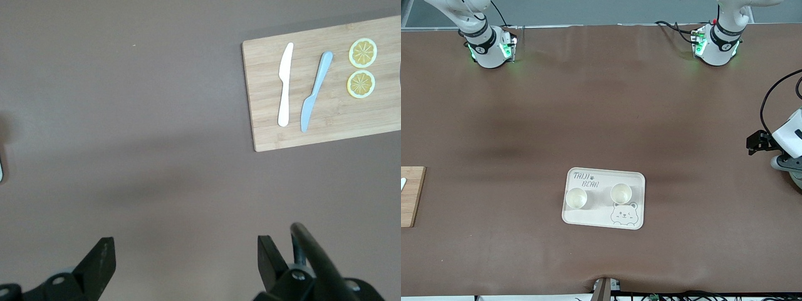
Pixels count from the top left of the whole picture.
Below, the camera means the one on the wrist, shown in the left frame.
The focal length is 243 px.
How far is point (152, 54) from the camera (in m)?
0.52
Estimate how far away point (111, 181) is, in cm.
56.7
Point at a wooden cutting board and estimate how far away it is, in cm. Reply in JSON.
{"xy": [326, 88], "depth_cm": 51.5}
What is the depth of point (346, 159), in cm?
55.4
